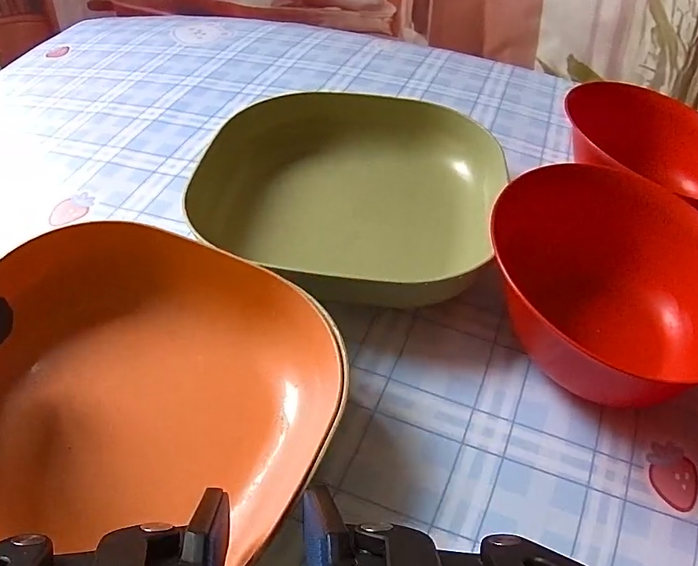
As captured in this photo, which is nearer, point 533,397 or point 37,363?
point 37,363

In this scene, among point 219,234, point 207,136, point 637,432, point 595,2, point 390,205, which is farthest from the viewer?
point 595,2

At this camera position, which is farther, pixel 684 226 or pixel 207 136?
pixel 207 136

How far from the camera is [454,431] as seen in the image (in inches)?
8.68

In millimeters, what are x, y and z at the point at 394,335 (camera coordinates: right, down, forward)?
(19, 22, 252)

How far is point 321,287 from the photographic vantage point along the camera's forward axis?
0.24 m

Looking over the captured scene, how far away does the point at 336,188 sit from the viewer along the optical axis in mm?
319

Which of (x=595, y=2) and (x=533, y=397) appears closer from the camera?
(x=533, y=397)

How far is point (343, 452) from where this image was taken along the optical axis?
213 mm

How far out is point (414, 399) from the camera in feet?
0.76

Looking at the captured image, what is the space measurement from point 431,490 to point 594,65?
488mm

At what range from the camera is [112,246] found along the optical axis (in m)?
0.20

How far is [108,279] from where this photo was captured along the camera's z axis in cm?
20.2

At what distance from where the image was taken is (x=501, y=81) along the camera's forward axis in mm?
432

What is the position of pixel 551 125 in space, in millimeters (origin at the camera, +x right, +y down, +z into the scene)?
(142, -111, 385)

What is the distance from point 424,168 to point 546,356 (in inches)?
5.82

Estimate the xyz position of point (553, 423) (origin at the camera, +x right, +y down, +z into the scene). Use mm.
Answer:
(84, 54, 223)

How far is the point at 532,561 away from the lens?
8.1cm

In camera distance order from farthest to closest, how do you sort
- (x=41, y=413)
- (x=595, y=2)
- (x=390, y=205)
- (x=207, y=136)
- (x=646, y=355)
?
(x=595, y=2), (x=207, y=136), (x=390, y=205), (x=646, y=355), (x=41, y=413)

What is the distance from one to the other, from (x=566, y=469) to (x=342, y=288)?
0.11 meters

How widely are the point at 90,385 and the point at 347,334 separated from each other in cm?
11.0

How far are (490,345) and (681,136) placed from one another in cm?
20.9

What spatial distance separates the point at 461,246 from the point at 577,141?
0.288 feet
